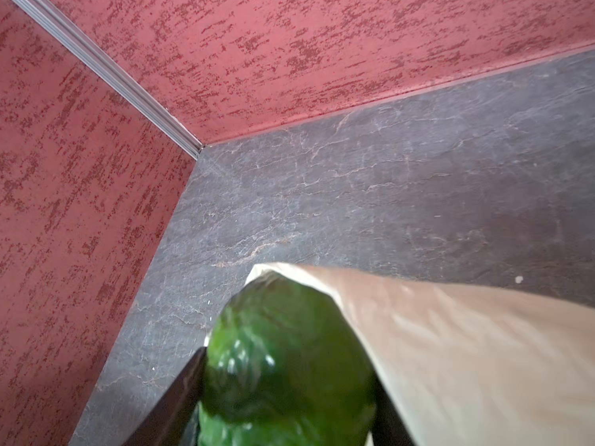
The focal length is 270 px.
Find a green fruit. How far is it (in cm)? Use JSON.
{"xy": [278, 348], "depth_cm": 7.0}
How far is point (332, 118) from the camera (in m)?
0.522
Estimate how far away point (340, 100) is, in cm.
52.6
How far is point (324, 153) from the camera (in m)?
0.491
